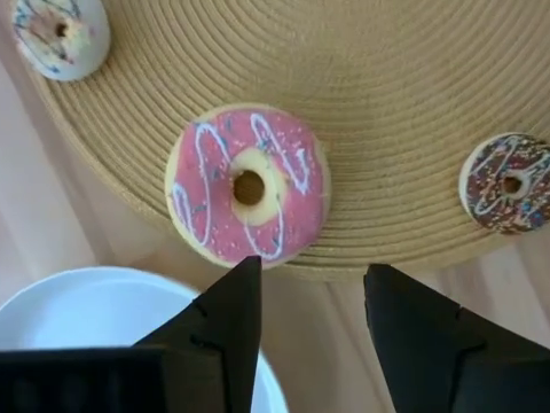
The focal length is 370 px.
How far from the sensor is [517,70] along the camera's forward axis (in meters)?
0.18

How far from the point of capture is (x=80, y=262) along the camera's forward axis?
224 millimetres

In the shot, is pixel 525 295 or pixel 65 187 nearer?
pixel 525 295

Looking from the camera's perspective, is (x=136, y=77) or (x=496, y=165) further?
(x=136, y=77)

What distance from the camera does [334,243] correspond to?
0.661 ft

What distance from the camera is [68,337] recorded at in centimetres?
22.7

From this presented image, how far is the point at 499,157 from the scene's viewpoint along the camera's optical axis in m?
0.17

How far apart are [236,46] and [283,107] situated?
1.62 inches

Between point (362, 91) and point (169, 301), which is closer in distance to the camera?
point (362, 91)

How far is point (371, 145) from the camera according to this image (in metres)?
0.19

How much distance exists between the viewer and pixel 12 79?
0.719ft

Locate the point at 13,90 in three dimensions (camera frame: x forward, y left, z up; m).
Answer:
(0.220, 0.153, 0.068)

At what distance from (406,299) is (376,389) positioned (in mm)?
158

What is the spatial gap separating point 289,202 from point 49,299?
0.16 m

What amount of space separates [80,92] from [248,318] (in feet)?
0.63

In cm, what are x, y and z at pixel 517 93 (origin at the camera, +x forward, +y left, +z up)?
(18.1, -12.1, 5.6)

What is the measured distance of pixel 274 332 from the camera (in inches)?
8.37
